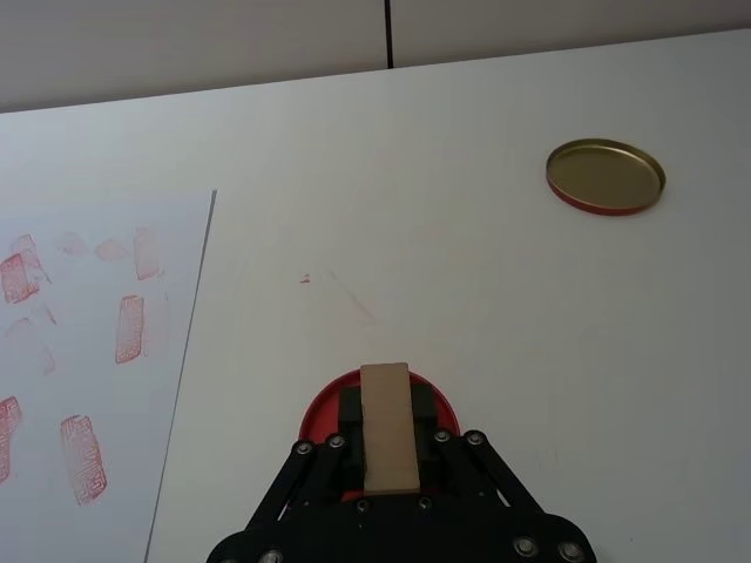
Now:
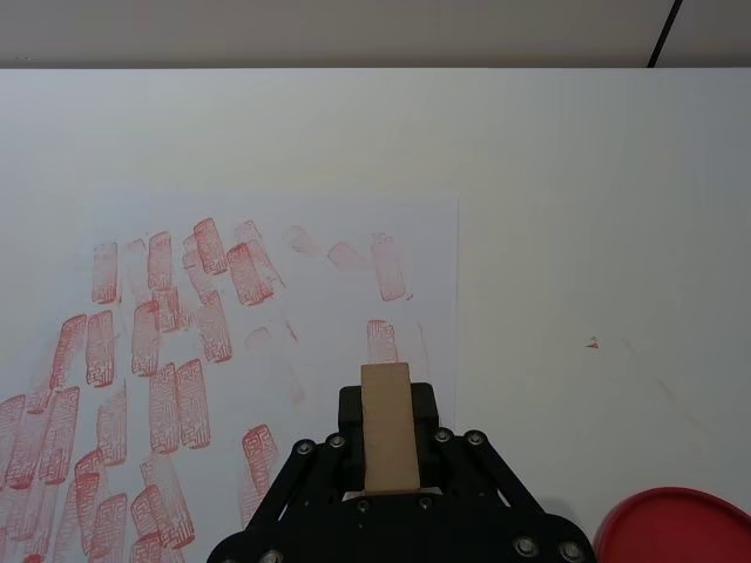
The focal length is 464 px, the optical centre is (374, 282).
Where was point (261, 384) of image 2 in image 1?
[17, 366]
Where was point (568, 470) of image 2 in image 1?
[275, 384]
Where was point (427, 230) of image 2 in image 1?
[183, 217]
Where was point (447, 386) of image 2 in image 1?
[184, 337]
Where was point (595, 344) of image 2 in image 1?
[307, 279]
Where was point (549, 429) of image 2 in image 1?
[264, 355]
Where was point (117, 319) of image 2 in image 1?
out of view
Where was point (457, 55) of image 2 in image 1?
[227, 76]
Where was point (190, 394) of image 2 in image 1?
out of view
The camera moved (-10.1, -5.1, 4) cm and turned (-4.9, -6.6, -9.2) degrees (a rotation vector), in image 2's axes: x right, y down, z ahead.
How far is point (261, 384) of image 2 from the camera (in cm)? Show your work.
Same point in image 1: (17, 366)
Lens distortion: small
Without the rotation = (17, 366) rotated by (4.9, 6.6, 9.2) degrees = (92, 272)
Parallax in x = 92 − 261 = -169 px
Pixels from centre = 92 − 374 = -282 px
Depth = (focal length × move right − pixels from centre × move ahead) ÷ parallax = (464 × (-10.1) − (-282) × 4) ÷ (-169) = (-4686.4 − (-1128)) ÷ (-169) = -3558.4 ÷ (-169) = 21.1 cm
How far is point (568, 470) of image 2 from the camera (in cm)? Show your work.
Same point in image 1: (275, 384)
Lens distortion: small
Without the rotation = (275, 384) rotated by (4.9, 6.6, 9.2) degrees = (319, 329)
Parallax in x = 319 − 568 = -249 px
Pixels from centre = 319 − 374 = -55 px
Depth = (focal length × move right − pixels from centre × move ahead) ÷ parallax = (464 × (-10.1) − (-55) × 4) ÷ (-249) = (-4686.4 − (-220)) ÷ (-249) = -4466.4 ÷ (-249) = 17.9 cm
